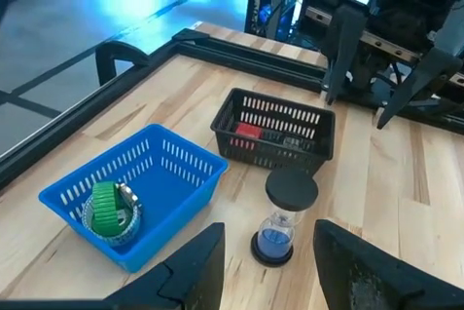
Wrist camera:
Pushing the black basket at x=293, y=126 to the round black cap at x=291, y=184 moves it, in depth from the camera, closer
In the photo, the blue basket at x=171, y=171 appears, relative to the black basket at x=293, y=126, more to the left.
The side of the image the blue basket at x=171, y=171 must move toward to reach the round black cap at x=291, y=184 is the right.
